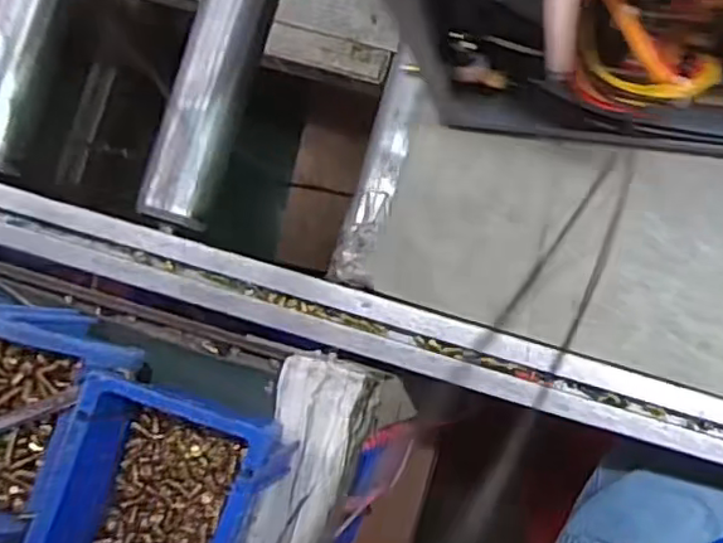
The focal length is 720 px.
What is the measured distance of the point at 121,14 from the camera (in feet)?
4.109

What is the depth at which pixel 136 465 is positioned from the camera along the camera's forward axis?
44.5cm

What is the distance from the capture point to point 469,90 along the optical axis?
45.9 centimetres

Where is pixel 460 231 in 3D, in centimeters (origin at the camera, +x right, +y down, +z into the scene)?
(6.8, -2.6, 47.5)

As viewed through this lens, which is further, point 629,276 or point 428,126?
point 428,126

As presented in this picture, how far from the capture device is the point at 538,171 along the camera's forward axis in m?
0.469

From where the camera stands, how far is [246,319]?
507 mm

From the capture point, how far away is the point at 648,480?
50.5cm

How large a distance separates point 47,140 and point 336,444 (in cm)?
93.0

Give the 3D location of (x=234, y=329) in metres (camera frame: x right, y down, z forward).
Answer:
(-0.079, 0.040, 0.506)

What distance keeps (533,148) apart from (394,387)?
0.192 metres

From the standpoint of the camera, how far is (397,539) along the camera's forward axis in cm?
79.8

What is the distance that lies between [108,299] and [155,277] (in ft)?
0.101

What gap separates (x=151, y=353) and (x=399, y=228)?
0.170 m

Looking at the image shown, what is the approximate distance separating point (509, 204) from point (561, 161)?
1.77 inches

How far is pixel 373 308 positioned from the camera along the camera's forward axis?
482 mm

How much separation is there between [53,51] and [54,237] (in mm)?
167

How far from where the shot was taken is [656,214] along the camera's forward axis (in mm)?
437

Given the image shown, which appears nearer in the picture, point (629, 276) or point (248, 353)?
point (629, 276)

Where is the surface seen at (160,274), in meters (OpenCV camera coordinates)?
(-0.129, 0.003, 0.526)
